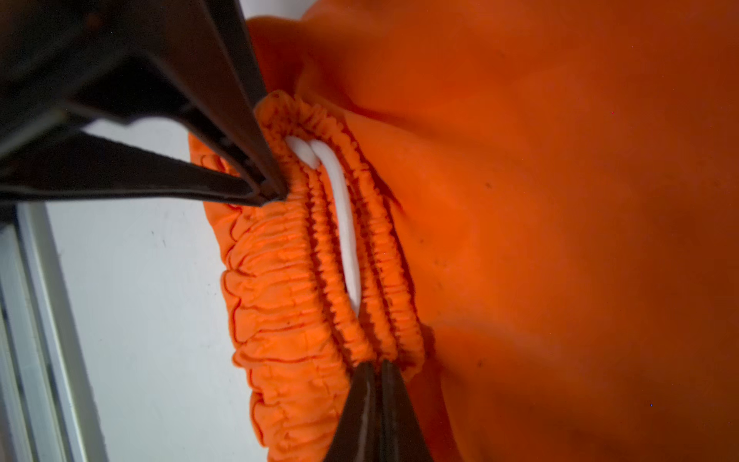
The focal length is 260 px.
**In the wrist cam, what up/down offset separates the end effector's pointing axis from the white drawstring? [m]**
Up 0.067 m.

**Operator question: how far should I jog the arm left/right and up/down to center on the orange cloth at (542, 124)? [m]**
Right 0.064 m; up 0.078 m.

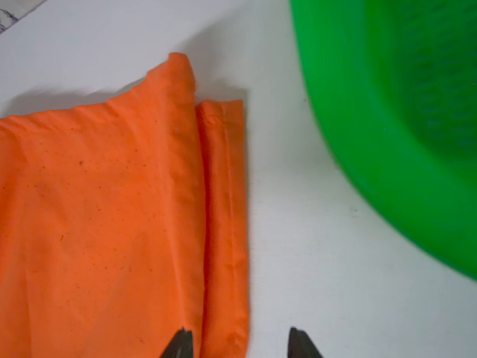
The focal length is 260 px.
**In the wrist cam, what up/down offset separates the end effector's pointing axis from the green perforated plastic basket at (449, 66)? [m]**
Up 0.086 m.

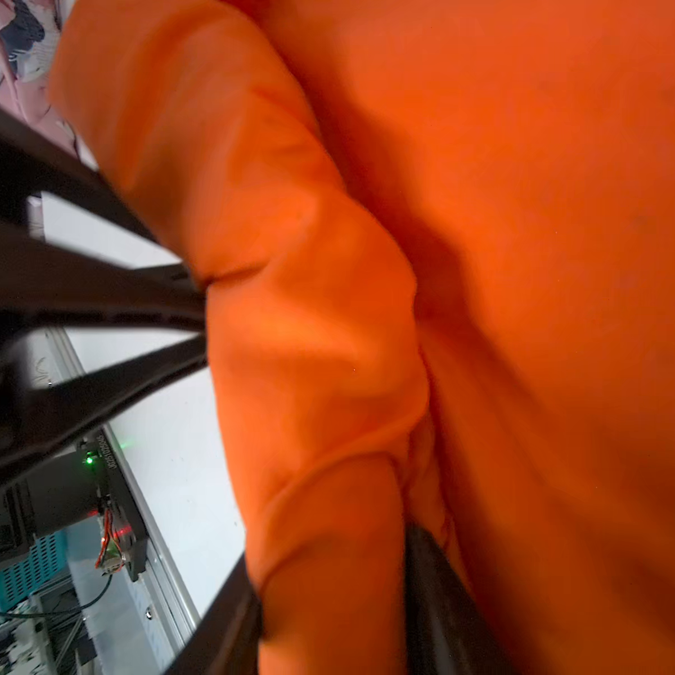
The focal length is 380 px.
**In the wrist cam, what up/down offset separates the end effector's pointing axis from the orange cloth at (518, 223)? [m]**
Up 0.073 m.

